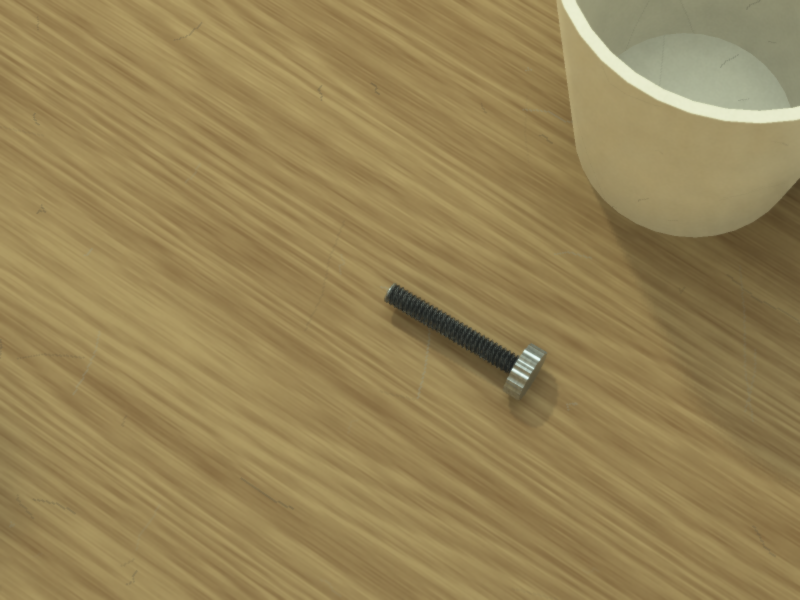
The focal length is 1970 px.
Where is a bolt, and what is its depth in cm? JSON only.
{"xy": [473, 341], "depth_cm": 50.7}
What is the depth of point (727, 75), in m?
0.539
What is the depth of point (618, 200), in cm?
51.9
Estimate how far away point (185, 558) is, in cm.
49.6
